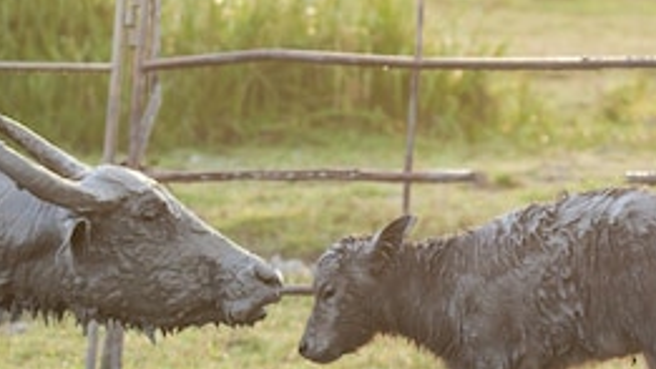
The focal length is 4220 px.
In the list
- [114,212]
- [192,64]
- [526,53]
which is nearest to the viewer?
[114,212]

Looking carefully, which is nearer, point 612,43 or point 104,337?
point 104,337

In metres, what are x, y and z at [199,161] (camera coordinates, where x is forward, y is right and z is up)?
(26.90, -0.82, 0.14)

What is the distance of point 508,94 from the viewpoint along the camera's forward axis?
29.6 meters

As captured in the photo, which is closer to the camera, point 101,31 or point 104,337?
point 104,337

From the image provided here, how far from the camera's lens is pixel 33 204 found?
13.0 m

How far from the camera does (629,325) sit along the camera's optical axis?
13548 millimetres

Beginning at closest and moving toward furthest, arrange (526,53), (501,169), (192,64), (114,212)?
1. (114,212)
2. (192,64)
3. (501,169)
4. (526,53)

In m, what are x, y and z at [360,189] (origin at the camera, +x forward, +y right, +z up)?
(26.40, 0.20, -0.03)

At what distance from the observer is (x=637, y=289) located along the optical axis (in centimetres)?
1349

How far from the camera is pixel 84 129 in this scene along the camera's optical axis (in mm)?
27110

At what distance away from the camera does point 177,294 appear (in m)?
12.8

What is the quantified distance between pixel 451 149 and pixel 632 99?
349 cm

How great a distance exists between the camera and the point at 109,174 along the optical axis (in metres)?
13.0

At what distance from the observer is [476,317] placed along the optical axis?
13.9 meters

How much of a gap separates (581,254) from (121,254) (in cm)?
166

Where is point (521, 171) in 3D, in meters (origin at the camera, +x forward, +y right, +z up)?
(26.56, 1.21, 0.08)

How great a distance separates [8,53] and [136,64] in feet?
29.5

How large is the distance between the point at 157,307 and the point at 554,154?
597 inches

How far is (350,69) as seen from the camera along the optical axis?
95.0ft

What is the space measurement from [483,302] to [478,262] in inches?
8.5

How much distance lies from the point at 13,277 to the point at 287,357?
24.9ft

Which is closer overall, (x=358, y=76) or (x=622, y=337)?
(x=622, y=337)
